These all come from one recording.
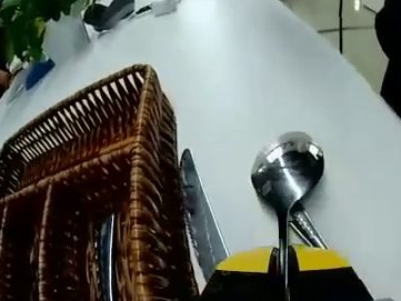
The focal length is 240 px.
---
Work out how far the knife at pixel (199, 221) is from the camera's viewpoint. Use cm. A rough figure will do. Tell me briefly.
The knife at pixel (199, 221) sits 14 centimetres from the camera.
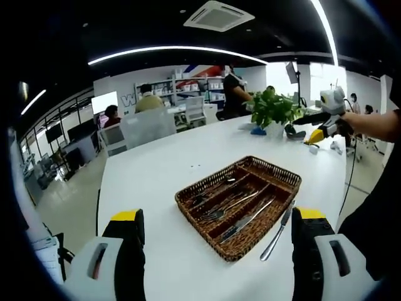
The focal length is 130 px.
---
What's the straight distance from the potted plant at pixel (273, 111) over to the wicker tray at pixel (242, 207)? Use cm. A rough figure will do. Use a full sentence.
Measured point to point, the potted plant at pixel (273, 111) and the wicker tray at pixel (242, 207) are 62 centimetres apart.
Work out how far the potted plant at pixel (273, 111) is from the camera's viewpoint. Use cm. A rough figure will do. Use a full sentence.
The potted plant at pixel (273, 111) is at a depth of 70 centimetres.
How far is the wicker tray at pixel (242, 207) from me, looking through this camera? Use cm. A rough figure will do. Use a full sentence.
The wicker tray at pixel (242, 207) has a depth from the camera of 32 centimetres.
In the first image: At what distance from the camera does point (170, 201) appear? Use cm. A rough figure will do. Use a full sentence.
The distance between the camera and point (170, 201) comes out to 14 centimetres.
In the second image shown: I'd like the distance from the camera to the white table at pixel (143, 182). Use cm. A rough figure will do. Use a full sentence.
From where the picture was taken, the white table at pixel (143, 182) is about 51 centimetres away.
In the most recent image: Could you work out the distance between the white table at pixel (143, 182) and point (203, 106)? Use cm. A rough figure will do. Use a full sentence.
The real-world distance between the white table at pixel (143, 182) and point (203, 106) is approximately 256 centimetres.
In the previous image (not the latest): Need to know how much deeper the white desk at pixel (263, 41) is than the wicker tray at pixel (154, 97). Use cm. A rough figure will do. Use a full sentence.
The white desk at pixel (263, 41) sits deeper in the scene than the wicker tray at pixel (154, 97), by 9 centimetres.
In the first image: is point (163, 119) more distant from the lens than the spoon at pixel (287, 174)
yes
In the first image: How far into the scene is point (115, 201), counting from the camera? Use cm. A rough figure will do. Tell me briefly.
Measured from the camera, point (115, 201) is 16 centimetres away.
